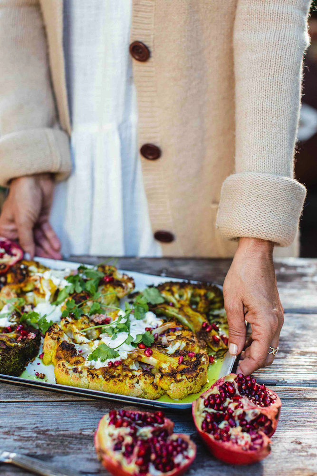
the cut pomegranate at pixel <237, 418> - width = 0.085 metres
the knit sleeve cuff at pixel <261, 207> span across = 0.098 metres
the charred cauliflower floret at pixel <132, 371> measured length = 0.180 metres
